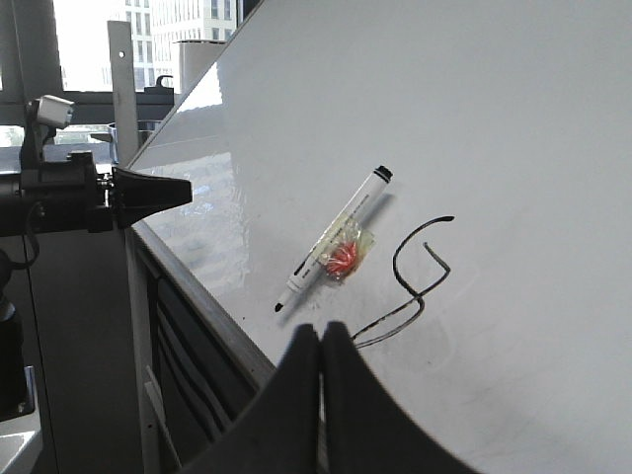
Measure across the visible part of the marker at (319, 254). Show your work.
Real span ≈ 14.4 cm
Endpoints: (275, 311), (387, 169)
Span in the image = √((387 − 275)² + (311 − 169)²) = 181 px
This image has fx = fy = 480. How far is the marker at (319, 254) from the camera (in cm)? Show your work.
Depth = focal length × real span / span in the image = 480 × 14.4 / 181 = 38.2 cm
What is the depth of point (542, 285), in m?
0.264
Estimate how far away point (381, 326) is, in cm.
31.9
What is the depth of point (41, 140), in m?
0.407
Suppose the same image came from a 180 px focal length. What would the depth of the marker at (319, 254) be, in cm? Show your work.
Depth = focal length × real span / span in the image = 180 × 14.4 / 181 = 14.3 cm
